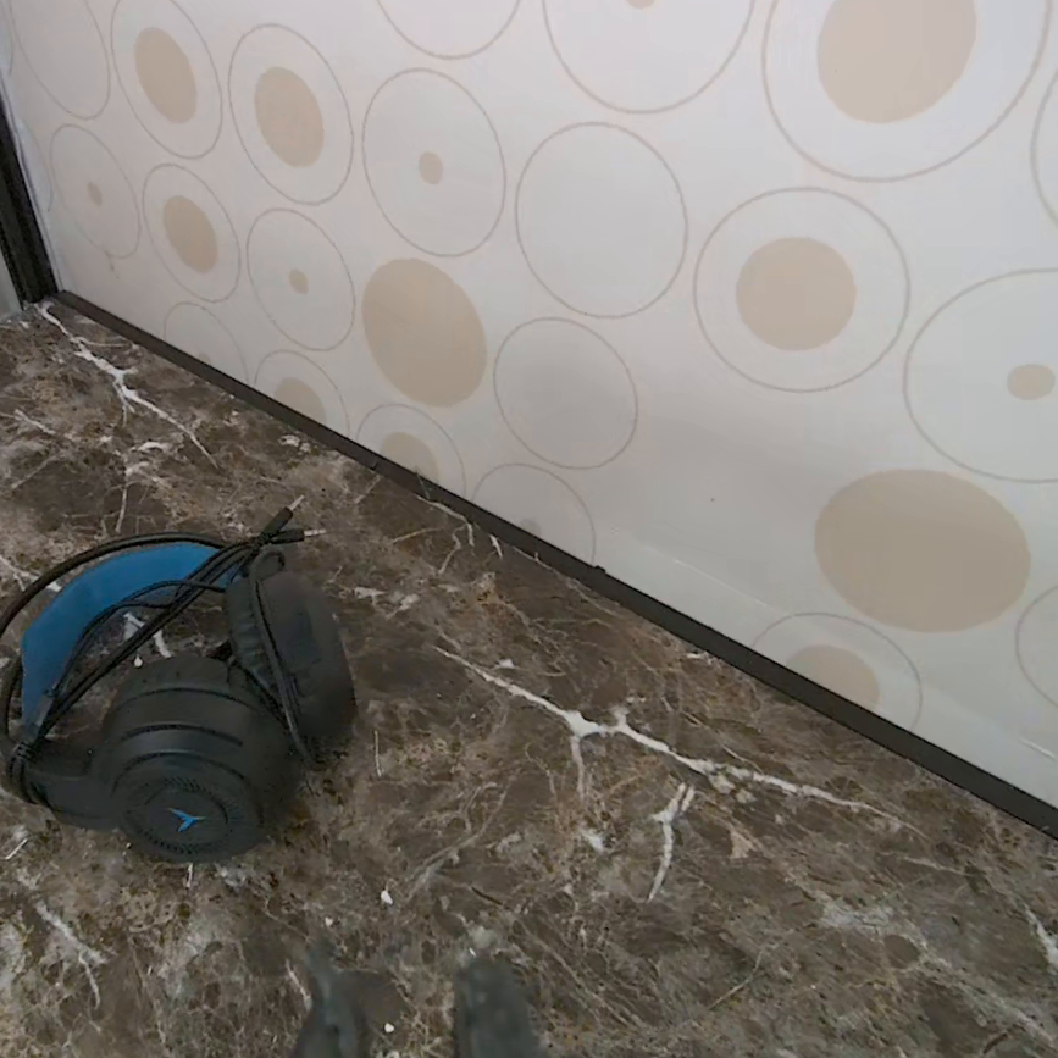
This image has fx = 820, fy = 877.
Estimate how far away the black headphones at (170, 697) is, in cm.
39.6
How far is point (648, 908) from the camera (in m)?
0.424
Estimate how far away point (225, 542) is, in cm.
52.4
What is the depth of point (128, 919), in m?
0.413
